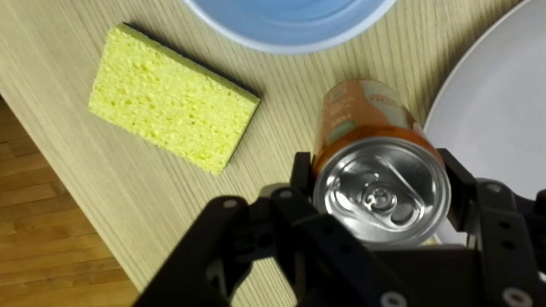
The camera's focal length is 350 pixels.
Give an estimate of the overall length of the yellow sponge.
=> 11.0 centimeters
